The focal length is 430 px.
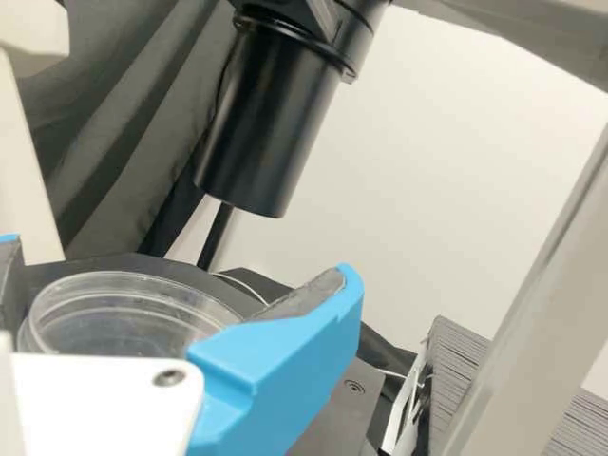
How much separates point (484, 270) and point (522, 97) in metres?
0.31

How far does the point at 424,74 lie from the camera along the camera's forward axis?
78.4cm

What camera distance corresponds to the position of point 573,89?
28.30 inches

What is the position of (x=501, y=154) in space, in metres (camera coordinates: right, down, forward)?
(0.352, -0.130, 0.767)

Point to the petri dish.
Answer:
(142, 318)

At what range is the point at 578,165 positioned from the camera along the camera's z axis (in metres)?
0.73

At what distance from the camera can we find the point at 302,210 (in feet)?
2.95

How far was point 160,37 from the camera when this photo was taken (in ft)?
2.65

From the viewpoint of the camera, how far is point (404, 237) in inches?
33.19

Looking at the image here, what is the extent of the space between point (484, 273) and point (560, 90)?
0.34 meters

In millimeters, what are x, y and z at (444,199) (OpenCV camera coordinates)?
(265, -52, 809)

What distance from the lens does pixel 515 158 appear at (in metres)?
0.76

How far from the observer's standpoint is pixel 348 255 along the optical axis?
0.88 meters

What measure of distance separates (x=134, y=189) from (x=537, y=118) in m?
0.79

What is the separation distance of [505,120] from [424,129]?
13.8 cm
